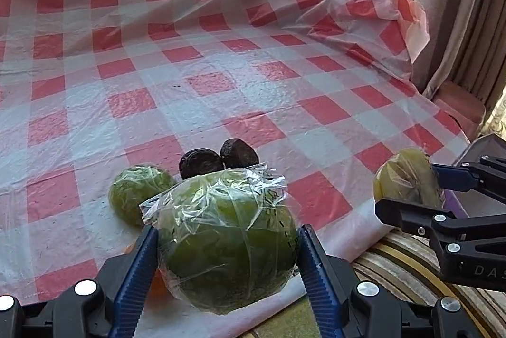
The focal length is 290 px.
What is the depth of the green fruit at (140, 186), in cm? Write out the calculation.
Physical size ≈ 5.2 cm
Edges: (117, 215), (157, 167)
Size in the image = √((157 − 117)² + (215 − 167)²) = 62 px
Depth = focal length × physical size / size in the image = 290 × 5.2 / 62 = 24.3 cm
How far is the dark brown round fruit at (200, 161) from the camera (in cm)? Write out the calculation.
Physical size ≈ 3.7 cm
Edges: (179, 167), (220, 156)
Size in the image = √((220 − 179)² + (167 − 156)²) = 42 px
Depth = focal length × physical size / size in the image = 290 × 3.7 / 42 = 25.5 cm
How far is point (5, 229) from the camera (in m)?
0.209
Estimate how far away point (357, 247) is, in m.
0.230
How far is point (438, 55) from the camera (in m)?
0.967
